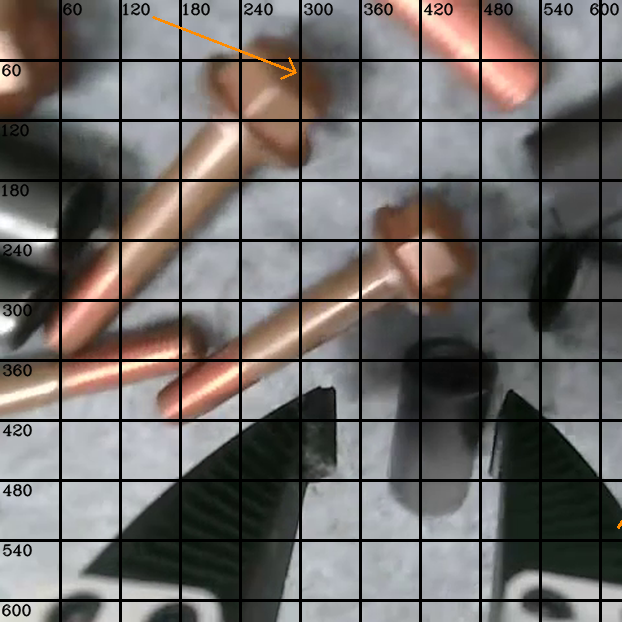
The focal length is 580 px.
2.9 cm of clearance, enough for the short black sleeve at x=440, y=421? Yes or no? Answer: yes
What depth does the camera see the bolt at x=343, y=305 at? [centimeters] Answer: 10.4 cm
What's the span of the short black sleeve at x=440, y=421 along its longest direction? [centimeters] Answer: 3.8 cm
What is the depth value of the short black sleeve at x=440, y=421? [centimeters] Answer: 11.2 cm
